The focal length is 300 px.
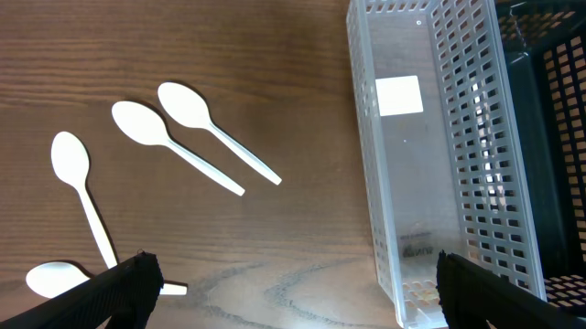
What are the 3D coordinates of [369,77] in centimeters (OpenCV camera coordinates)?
(6.6, -7.8, 26.3)

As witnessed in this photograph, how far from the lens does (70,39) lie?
34.0cm

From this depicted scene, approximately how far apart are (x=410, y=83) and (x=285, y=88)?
150 millimetres

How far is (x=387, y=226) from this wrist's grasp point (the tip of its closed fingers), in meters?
0.17

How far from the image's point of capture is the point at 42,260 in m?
0.31

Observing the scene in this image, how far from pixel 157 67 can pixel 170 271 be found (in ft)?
0.76

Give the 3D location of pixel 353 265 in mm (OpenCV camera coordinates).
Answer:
(65, 112, 330)

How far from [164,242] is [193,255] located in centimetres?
3.5

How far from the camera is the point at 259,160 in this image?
33.6 centimetres

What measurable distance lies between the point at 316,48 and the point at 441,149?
0.19 metres

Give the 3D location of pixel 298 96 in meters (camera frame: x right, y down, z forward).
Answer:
(0.004, -0.080, 0.347)

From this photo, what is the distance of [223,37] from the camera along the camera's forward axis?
34.9 centimetres

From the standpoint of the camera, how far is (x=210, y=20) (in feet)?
1.15

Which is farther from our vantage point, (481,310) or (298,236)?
(298,236)

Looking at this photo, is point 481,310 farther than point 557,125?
No

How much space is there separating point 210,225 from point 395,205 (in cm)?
20.9

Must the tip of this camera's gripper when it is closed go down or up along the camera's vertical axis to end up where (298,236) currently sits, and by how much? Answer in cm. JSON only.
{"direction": "down", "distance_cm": 4.5}

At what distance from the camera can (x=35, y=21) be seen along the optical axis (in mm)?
340

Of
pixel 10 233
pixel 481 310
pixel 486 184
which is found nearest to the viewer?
pixel 481 310

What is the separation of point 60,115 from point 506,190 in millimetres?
468

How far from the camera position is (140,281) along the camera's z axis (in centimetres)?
8.6

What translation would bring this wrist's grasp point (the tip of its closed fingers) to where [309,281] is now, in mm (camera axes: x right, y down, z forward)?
(17, 94, 231)

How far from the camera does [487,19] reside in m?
0.27

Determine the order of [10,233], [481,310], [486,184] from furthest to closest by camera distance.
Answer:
[10,233] → [486,184] → [481,310]

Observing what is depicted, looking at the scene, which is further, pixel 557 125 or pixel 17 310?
pixel 557 125

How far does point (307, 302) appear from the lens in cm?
32.4

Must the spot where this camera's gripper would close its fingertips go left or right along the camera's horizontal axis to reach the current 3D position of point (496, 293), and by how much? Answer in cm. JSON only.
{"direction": "right", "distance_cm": 4.7}
